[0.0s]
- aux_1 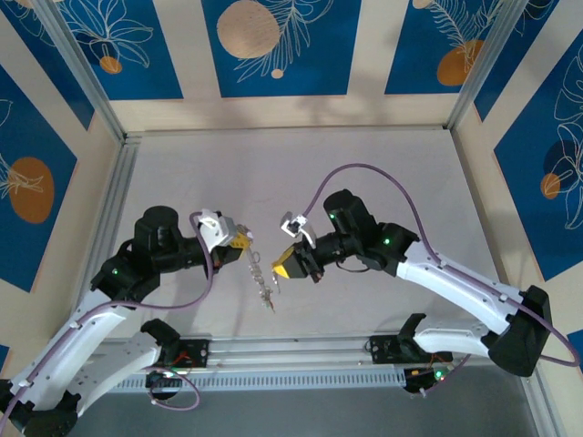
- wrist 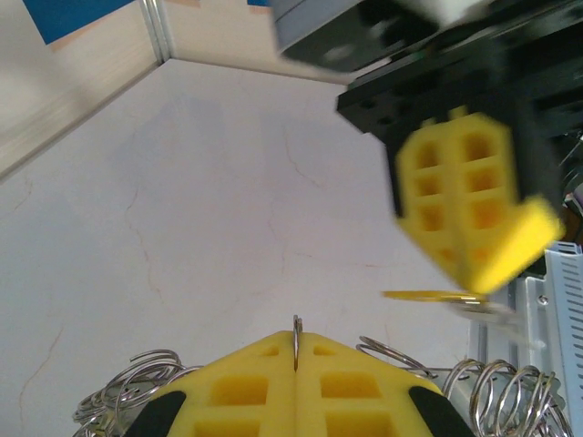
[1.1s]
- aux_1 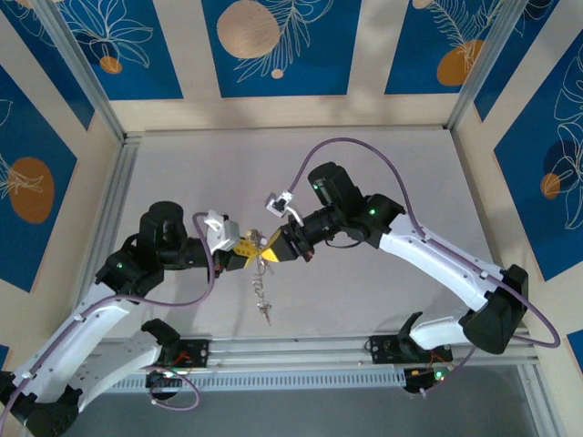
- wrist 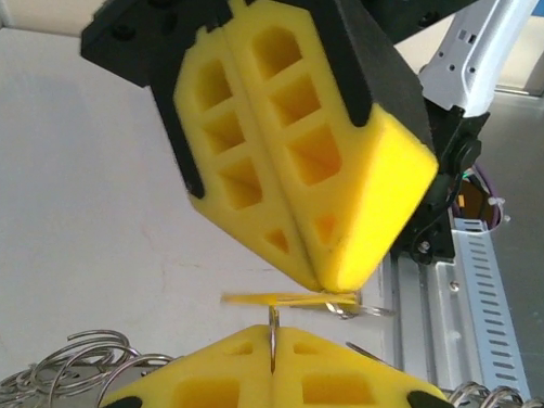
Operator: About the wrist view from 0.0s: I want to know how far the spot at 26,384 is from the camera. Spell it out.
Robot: Fourteen inches.
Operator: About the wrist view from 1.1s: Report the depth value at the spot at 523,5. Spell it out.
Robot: Fourteen inches.
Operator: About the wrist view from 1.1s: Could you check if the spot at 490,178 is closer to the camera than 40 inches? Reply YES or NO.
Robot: YES.
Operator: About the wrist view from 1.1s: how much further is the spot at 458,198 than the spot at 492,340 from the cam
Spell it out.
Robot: Five inches.
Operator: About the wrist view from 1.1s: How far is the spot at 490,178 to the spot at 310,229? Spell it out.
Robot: Twenty-two inches.
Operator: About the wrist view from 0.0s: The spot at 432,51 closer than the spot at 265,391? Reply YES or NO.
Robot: NO.
